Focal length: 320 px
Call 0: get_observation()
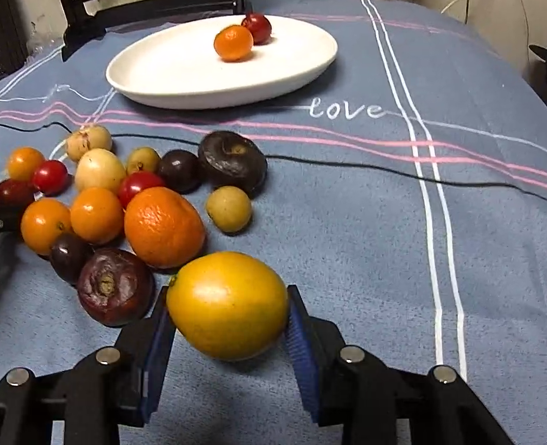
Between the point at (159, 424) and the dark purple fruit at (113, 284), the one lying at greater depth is the dark purple fruit at (113, 284).
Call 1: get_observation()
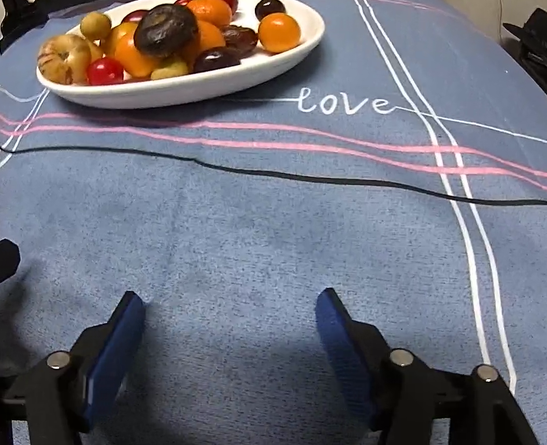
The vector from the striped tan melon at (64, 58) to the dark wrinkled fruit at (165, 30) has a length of 3.0in.
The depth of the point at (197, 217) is 5.8in.
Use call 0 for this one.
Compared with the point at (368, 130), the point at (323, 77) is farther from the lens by 2.4in.
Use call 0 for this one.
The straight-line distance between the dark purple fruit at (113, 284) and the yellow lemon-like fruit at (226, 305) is 3.2in.
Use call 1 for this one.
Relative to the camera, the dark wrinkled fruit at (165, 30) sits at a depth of 6.3in.
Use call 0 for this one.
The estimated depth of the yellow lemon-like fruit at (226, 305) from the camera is 3.7in.
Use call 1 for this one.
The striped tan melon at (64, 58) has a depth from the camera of 6.4in.
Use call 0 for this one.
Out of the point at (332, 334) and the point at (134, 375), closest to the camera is the point at (134, 375).
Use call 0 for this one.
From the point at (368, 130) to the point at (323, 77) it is 3.9in.
